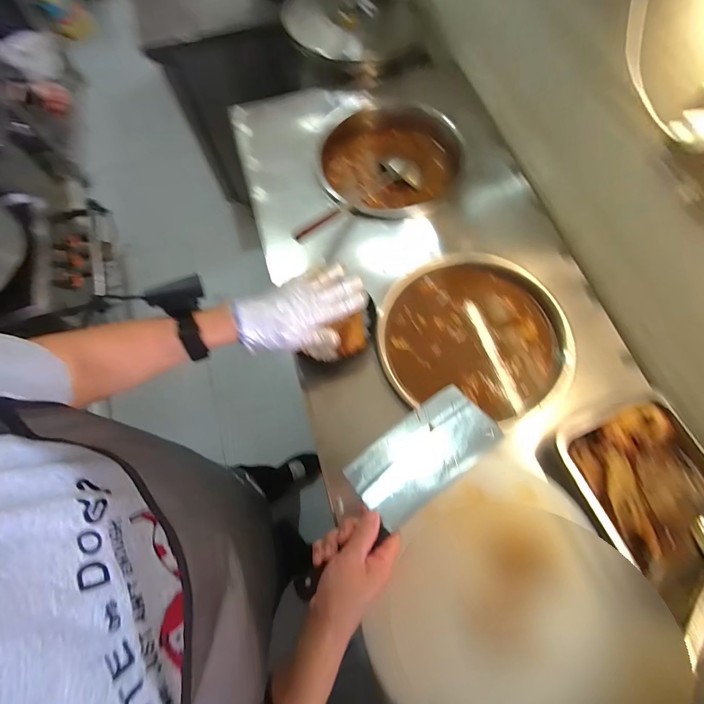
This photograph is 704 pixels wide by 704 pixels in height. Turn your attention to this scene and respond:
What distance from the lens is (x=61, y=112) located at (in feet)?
5.919

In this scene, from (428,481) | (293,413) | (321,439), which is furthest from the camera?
(293,413)

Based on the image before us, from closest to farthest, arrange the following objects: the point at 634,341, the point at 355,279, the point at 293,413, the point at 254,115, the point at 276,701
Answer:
1. the point at 276,701
2. the point at 355,279
3. the point at 634,341
4. the point at 254,115
5. the point at 293,413

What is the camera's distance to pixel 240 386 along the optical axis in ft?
3.884

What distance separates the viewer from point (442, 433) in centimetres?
43.8

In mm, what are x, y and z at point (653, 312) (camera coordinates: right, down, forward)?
(602, -78, 672)

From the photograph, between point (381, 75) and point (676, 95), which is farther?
point (381, 75)

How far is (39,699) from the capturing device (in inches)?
5.86

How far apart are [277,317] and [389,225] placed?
1.387 feet

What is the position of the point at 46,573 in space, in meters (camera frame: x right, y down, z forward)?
(-0.164, 0.119, 0.180)

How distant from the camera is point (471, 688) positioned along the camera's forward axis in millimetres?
424

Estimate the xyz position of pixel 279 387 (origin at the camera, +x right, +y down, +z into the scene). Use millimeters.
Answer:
(-263, 130, 1227)

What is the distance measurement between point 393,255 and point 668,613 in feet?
2.367

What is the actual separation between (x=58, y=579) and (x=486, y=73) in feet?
3.970

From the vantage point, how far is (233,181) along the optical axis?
173.4cm

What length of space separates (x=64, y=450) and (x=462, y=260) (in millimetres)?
666

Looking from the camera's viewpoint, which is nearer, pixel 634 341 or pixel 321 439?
pixel 321 439

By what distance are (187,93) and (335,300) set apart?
1551mm

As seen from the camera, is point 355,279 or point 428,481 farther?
point 355,279

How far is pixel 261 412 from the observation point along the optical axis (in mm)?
1202

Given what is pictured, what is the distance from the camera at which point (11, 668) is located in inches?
5.78

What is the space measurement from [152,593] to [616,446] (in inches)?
25.31

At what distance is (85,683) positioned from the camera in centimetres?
16.5
